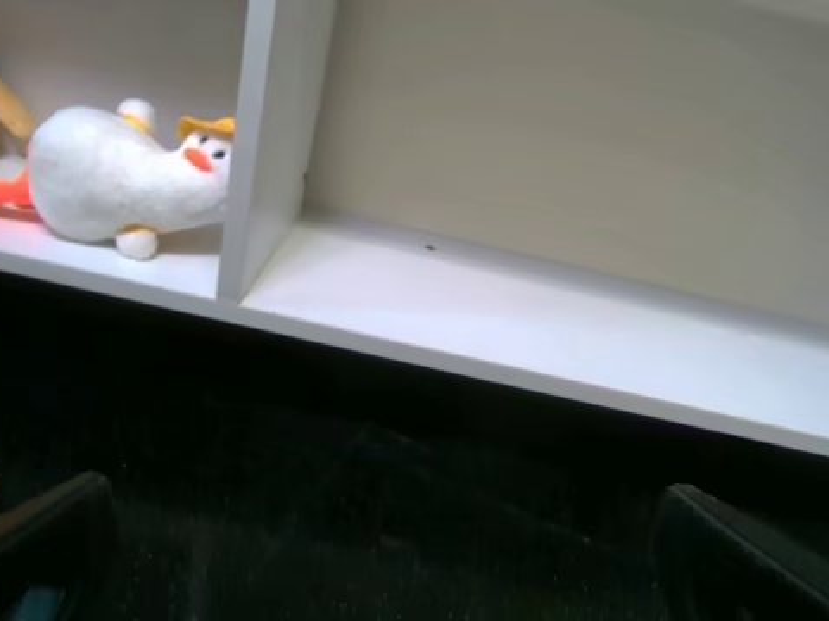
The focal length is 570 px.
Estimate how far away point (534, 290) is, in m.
0.426
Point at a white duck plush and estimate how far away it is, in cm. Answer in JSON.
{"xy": [114, 188], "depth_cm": 31.0}
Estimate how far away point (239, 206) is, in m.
0.291
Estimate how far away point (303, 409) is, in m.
0.383
